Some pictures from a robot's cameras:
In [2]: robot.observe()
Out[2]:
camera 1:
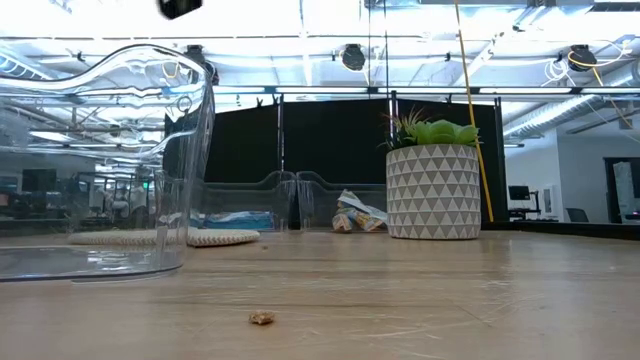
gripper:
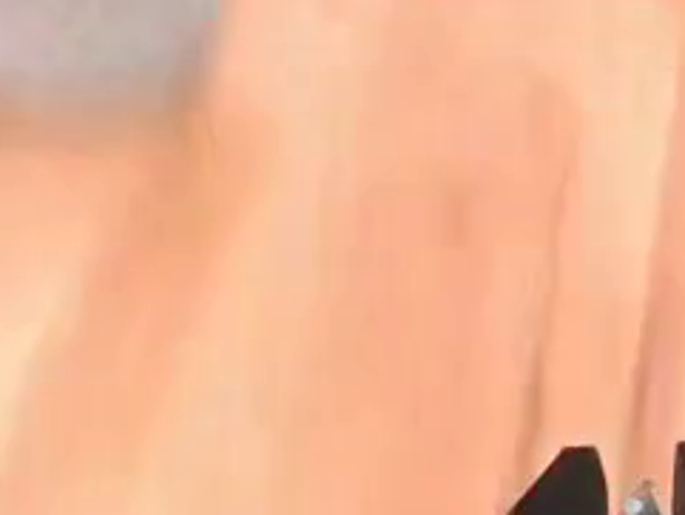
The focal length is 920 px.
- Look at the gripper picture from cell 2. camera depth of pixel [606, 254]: 17.6 inches
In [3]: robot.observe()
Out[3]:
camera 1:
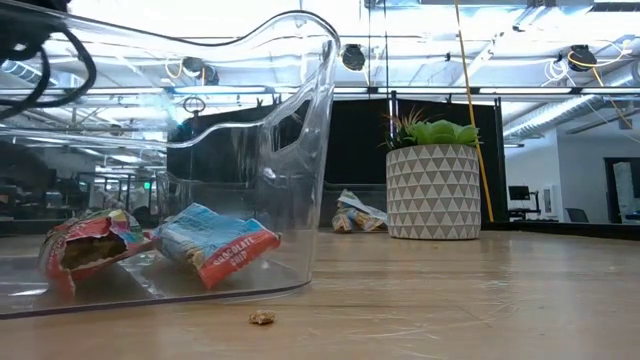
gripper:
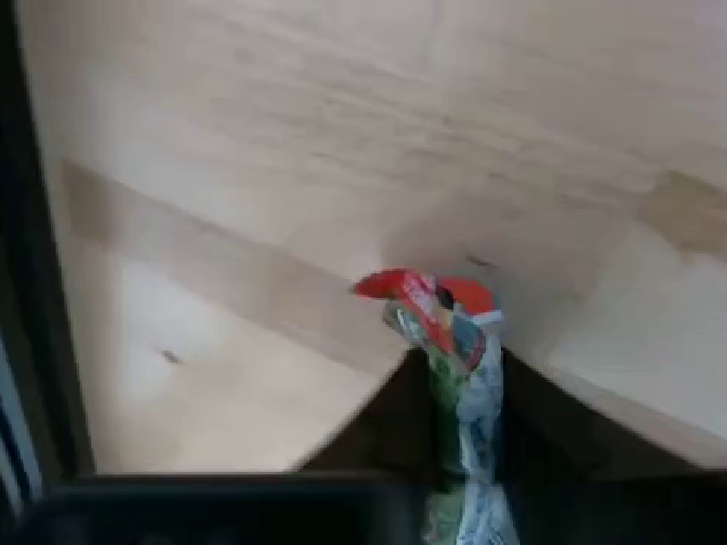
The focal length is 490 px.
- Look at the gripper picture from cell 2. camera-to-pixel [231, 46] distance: 18.6 inches
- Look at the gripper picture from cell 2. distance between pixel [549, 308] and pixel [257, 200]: 5.6 inches
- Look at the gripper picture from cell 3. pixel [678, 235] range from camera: 3.2 inches
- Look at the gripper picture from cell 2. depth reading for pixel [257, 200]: 17.0 inches
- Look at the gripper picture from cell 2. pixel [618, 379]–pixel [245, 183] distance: 7.6 inches
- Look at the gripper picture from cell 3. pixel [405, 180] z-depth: 3.8 inches
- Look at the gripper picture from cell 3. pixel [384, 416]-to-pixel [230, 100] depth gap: 1.2 inches
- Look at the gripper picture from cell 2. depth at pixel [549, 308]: 16.8 inches
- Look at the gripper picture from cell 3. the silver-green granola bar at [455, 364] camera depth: 3.4 inches
